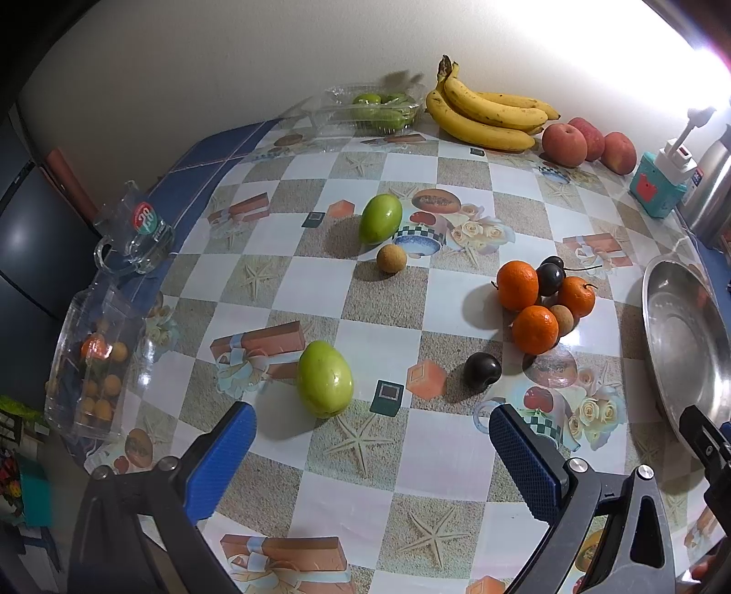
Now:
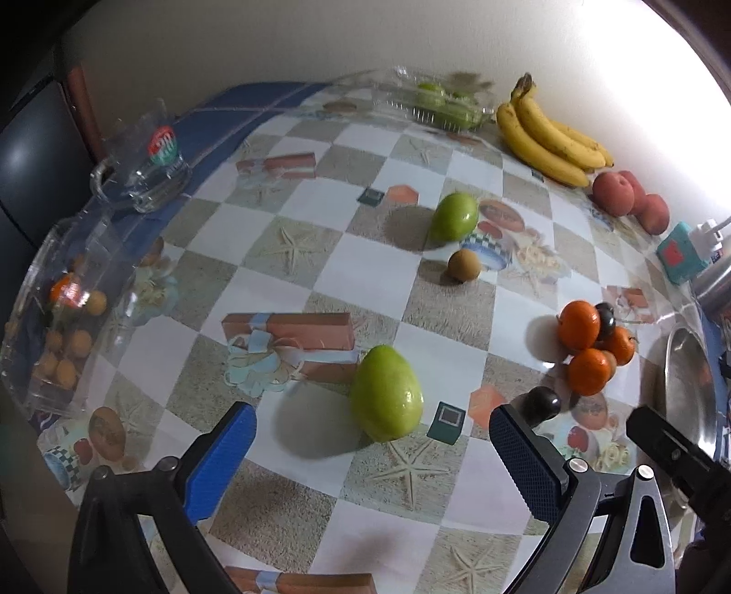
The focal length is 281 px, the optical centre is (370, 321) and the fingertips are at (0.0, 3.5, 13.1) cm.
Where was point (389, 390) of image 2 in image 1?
[315, 374]
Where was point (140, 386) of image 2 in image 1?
[160, 407]
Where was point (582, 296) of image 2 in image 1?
[523, 257]
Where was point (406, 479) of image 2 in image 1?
[356, 450]
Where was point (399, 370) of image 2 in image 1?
[323, 357]
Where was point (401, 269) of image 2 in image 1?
[339, 275]
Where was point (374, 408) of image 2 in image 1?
[308, 391]
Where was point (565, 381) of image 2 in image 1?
[513, 344]
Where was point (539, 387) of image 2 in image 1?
[475, 354]
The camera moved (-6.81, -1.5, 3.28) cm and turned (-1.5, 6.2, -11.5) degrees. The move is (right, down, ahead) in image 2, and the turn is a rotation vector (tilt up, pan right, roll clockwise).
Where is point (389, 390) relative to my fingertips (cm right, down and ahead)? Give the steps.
Match in image 1: (315, 374)
Lens distortion: small
With the camera's turn undone = (315, 374) rotated by (1.5, -6.2, 11.5) degrees = (274, 353)
Disparity in x = 274 - 389 = -115 px
Pixels from centre = 274 - 370 = -96 px
Depth = (focal length · move right - pixels from centre · move ahead) / disparity = (281 · (-6.81) - (-96) · 3.28) / (-115) = (-1913.61 - (-314.88)) / (-115) = -1598.73 / (-115) = 13.9 cm
Right of the camera = (x - centre x) · depth / focal length = (389 - 370) · 13.9 / 281 = 0.9 cm
Down from the camera = (y - centre y) · depth / focal length = (390 - 321) · 13.9 / 281 = 3.4 cm
From the fingertips = (right, down, depth) - fingertips = (0.9, 3.4, 13.9) - (0.0, 3.5, 13.1) = (0.9, -0.1, 0.8) cm
Between the fingers? maybe
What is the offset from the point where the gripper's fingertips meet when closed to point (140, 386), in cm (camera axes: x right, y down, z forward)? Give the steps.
Match in image 1: (160, 407)
Lens distortion: too large to triangulate
Estimated depth ≈ 15.5 cm
Right of the camera ≈ -17.3 cm
Down from the camera ≈ 4.9 cm
From the fingertips = (right, down, depth) - fingertips = (-17.3, 4.9, 15.5) - (0.0, 3.5, 13.1) = (-17.3, 1.4, 2.4) cm
Between the fingers? no
